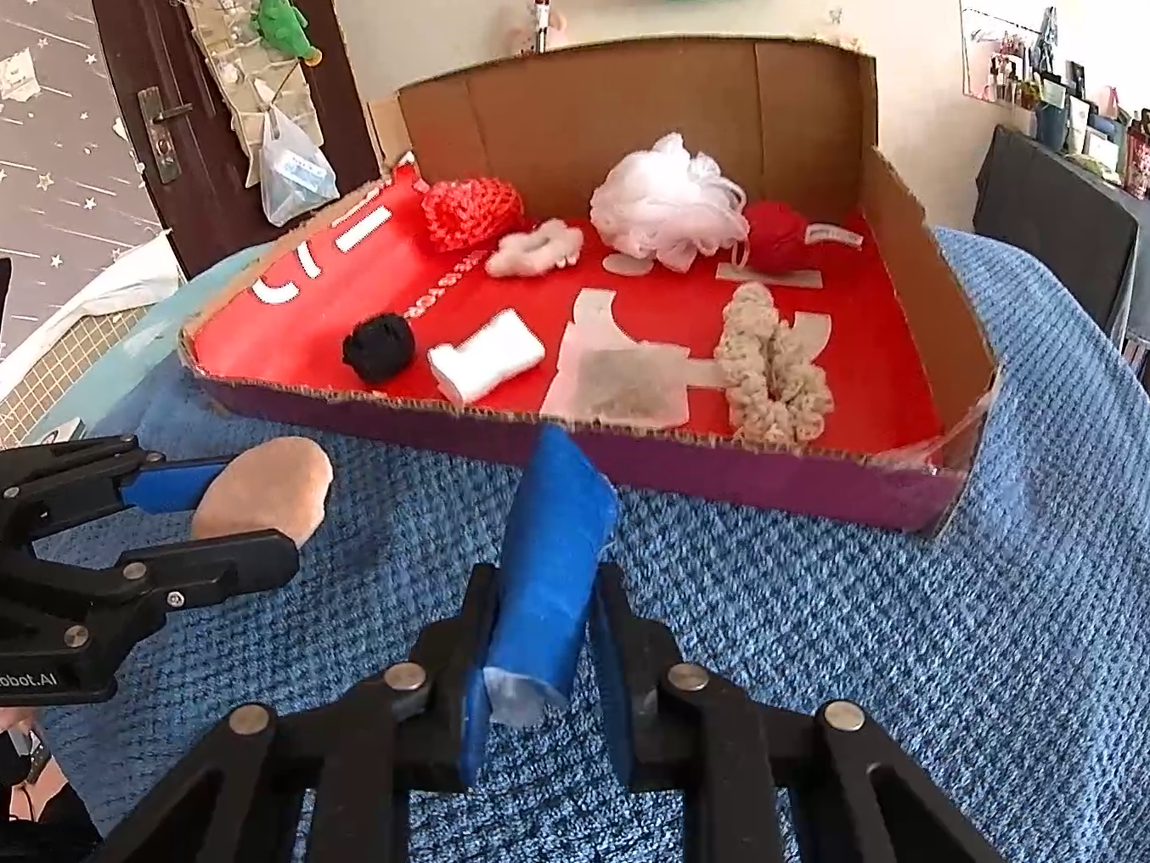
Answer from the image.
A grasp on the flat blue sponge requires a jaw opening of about 0.020m.
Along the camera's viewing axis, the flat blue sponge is 0.101m out.
